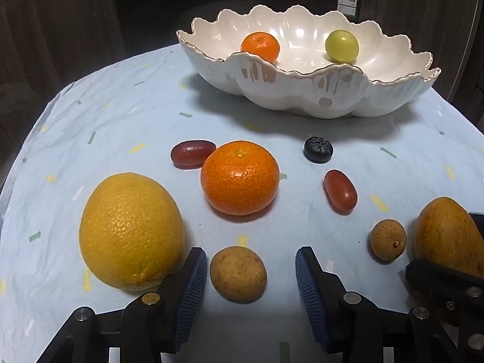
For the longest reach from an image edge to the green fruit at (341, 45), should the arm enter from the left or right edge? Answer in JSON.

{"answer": "left"}

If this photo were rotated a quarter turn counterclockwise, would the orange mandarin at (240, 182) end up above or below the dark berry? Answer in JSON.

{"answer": "below"}

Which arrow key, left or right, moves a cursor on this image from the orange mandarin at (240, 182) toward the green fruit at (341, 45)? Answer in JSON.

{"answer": "right"}

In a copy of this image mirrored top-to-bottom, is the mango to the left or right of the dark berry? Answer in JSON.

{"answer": "right"}

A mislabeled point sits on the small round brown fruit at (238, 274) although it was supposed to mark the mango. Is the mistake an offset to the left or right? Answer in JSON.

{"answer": "left"}

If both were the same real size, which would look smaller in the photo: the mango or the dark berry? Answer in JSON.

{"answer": "the dark berry"}

